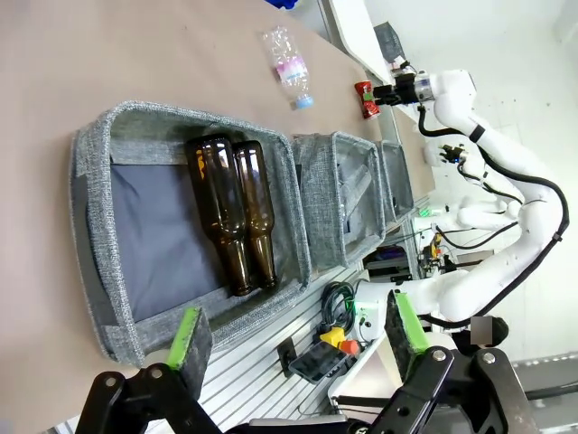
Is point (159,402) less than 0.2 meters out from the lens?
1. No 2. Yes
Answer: 2
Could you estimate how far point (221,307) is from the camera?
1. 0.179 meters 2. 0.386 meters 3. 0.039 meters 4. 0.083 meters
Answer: 2
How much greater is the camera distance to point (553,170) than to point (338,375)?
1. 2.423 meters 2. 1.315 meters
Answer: 2
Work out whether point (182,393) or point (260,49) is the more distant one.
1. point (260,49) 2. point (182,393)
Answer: 1
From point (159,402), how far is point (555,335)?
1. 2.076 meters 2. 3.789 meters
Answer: 2
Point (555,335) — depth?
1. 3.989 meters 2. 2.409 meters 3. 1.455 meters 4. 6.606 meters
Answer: 2
